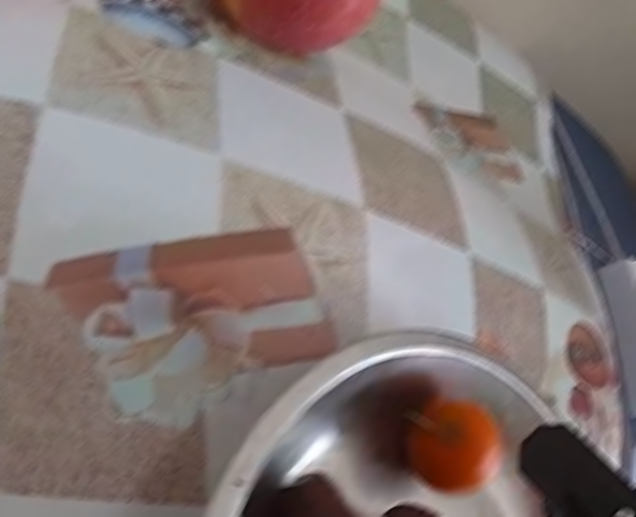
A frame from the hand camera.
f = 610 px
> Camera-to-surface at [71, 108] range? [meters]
0.19 metres.
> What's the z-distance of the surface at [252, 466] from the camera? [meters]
0.15 metres.
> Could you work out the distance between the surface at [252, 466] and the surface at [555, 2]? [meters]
0.47 metres.
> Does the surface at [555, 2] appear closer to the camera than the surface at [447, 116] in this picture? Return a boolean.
False
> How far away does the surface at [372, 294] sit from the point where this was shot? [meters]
0.24 metres.
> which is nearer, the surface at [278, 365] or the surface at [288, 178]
The surface at [278, 365].
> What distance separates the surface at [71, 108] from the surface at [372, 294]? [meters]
0.14 metres.
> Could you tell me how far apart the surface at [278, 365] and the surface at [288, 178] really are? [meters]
0.08 metres.
